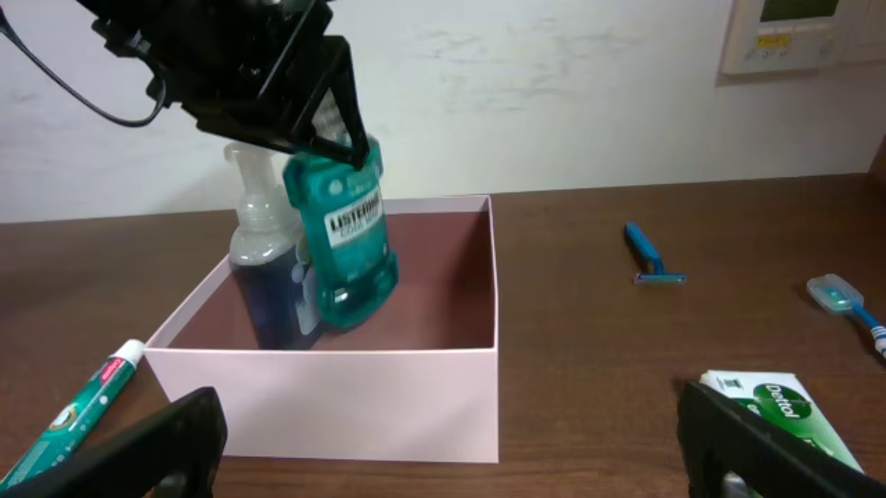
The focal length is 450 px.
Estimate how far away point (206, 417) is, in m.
0.089
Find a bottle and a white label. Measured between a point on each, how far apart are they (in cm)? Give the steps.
Bottle: at (334, 191), depth ~ 28.8 cm
White label: at (349, 220), depth ~ 30.4 cm
Offset in the image plane ~ 1.9 cm
Depth offset = 30.4 - 28.8 = 1.6 cm
Distance = sqrt(offset in the image plane**2 + depth offset**2) = sqrt(1.9**2 + 1.6**2) = 2.5 cm
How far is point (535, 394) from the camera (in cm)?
31.0
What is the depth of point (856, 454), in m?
0.256
